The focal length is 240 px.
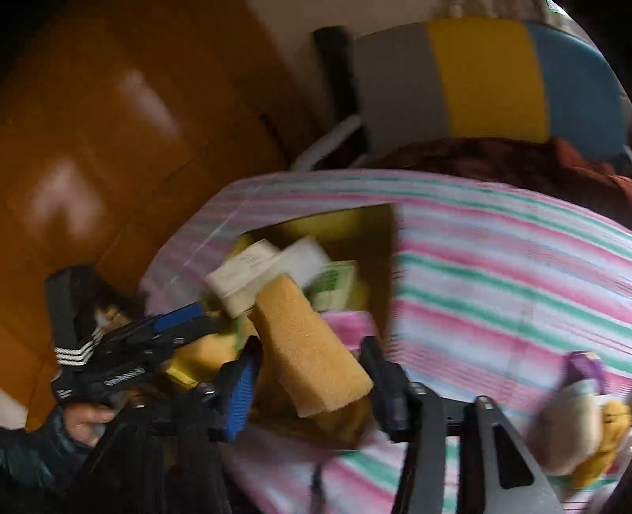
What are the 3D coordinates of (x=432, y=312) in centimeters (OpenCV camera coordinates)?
(12.9, 3.8, 23.3)

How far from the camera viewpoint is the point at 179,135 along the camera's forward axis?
2.581 ft

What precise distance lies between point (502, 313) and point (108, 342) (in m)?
0.400

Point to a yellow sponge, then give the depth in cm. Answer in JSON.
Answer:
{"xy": [310, 348], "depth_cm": 9.0}

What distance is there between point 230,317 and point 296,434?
0.187 m

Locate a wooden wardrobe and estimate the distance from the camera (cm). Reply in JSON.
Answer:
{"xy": [118, 158], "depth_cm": 62.5}

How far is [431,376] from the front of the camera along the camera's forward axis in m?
0.193

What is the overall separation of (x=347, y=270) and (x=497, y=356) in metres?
0.192

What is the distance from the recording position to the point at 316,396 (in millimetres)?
81

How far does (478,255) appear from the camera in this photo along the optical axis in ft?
0.800

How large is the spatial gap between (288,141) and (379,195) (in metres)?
1.037

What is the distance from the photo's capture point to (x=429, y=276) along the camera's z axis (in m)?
0.260

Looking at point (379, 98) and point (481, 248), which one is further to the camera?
point (379, 98)

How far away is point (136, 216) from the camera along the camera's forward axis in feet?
2.443

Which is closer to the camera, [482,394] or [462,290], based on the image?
[482,394]

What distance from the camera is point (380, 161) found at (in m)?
0.663

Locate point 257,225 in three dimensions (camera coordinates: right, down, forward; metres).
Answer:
(-0.117, -0.113, 0.525)

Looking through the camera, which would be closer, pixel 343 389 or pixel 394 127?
pixel 343 389

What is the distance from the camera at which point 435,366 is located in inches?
7.73
